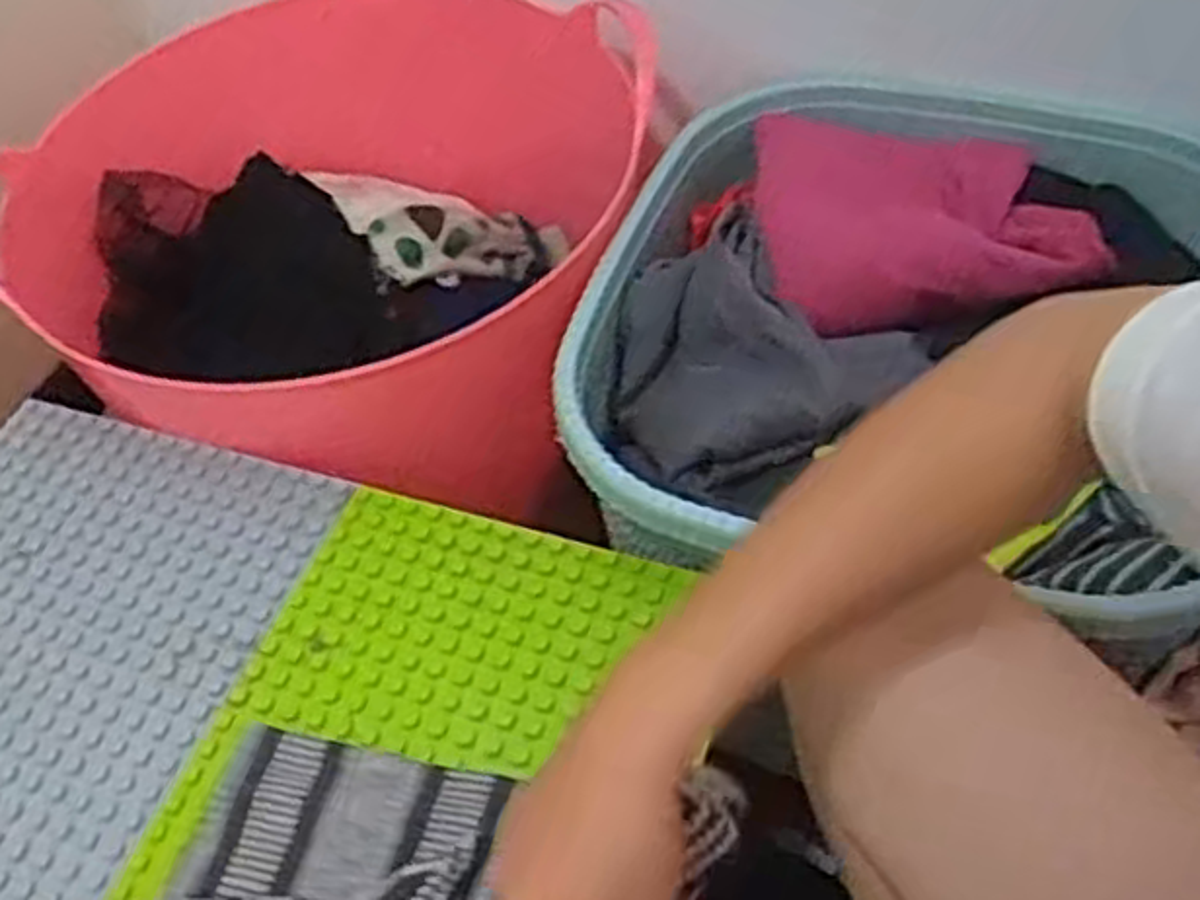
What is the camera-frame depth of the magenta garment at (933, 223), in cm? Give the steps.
Edge pixels: (757, 222), (1102, 234)
Real size across the line of sight ≈ 22.4 cm
Size in pixels = √((1102 - 757)² + (234 - 222)²) = 345 px
Focal length ≈ 1230 px
Depth = focal length · real size / size in pixels = 1230 · 22.4 / 345 = 79.9 cm
